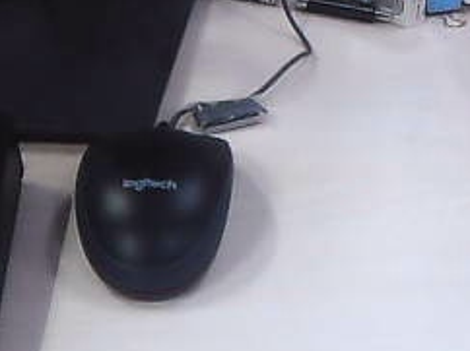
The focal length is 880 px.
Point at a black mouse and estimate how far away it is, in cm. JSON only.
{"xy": [154, 189], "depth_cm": 32.9}
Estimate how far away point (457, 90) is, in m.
0.48
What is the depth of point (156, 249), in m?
0.32
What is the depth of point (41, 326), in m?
0.31
